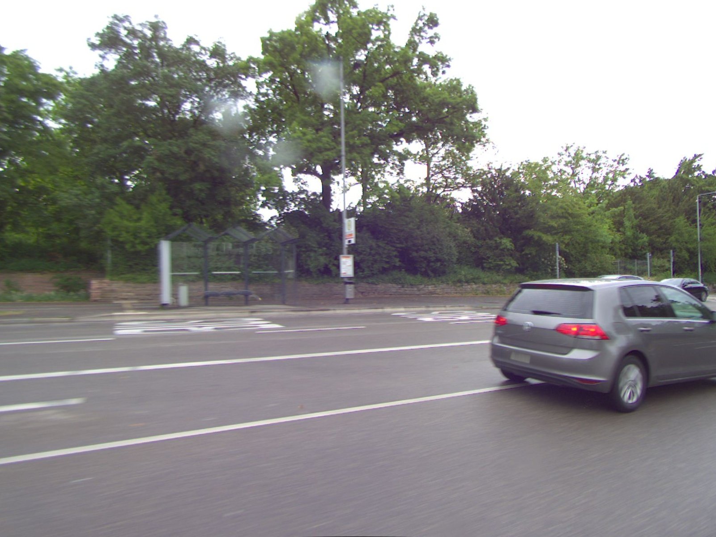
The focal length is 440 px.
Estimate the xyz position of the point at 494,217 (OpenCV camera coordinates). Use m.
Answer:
(9.67, -3.46, 31.18)

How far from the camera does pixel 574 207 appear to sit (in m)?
30.5

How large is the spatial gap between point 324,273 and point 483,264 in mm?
12120

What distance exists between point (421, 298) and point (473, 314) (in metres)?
16.9

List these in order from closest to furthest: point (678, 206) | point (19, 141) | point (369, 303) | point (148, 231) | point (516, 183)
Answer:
point (369, 303) < point (148, 231) < point (19, 141) < point (516, 183) < point (678, 206)

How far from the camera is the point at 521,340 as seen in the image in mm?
4309

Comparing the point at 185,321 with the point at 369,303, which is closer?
the point at 185,321

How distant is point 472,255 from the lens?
3088 cm

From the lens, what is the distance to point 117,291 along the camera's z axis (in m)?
19.0

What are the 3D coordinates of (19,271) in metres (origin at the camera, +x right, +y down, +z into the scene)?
(-15.69, 0.13, 20.50)

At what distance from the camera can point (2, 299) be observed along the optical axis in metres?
17.3

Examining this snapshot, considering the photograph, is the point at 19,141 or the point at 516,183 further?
the point at 516,183

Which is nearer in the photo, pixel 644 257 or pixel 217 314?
pixel 217 314

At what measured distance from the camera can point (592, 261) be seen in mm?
32552

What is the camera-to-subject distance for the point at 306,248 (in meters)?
23.9

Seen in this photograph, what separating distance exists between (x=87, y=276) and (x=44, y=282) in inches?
70.2

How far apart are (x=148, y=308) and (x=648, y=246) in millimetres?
41092

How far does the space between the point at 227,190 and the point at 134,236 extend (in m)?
4.74

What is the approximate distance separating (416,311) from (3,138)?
18193 mm

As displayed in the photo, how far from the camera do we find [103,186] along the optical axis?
19.2 meters

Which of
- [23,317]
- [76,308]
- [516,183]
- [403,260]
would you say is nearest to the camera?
[23,317]

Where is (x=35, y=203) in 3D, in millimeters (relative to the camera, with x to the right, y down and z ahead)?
(-15675, -3020, 21518)

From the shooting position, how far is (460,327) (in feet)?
15.3
